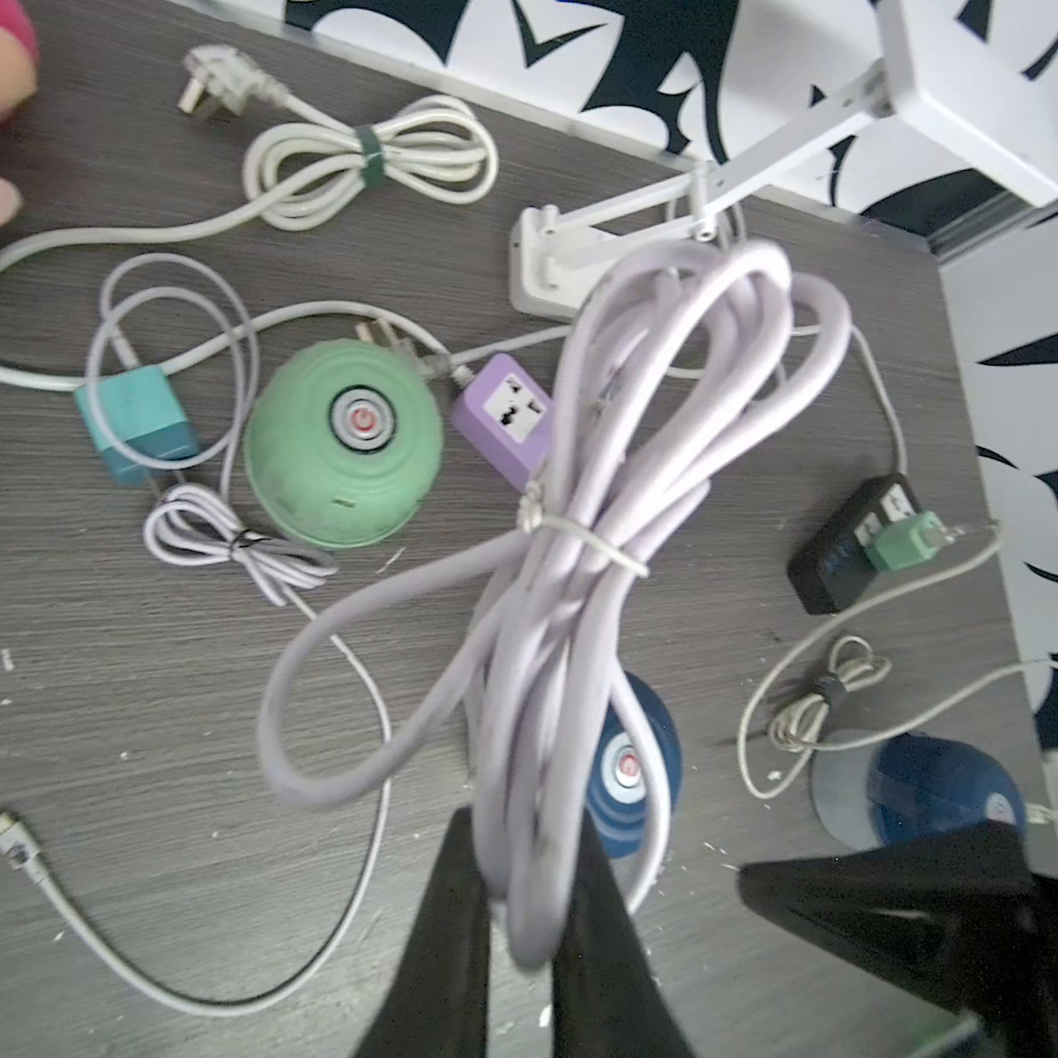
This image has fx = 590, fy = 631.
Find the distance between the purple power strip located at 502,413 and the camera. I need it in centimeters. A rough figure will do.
38 cm.
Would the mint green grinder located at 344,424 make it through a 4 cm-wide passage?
No.
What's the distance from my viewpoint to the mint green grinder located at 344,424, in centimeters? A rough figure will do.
25 cm.
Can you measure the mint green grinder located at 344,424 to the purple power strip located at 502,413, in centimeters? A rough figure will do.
15 cm.
